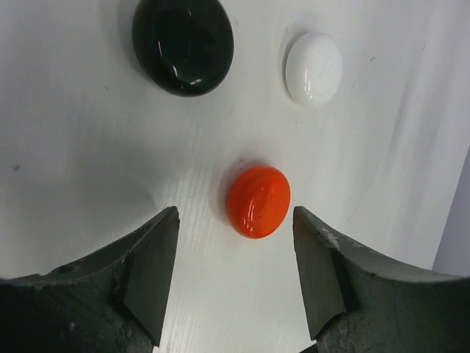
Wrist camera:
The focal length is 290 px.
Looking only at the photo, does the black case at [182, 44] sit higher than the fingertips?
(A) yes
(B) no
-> A
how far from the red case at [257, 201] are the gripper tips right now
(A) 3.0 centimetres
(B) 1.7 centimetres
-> A
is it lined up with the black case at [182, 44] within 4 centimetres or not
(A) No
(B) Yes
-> A
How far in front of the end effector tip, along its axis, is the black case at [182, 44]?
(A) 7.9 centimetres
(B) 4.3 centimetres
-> B
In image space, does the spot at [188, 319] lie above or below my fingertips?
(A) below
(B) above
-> A
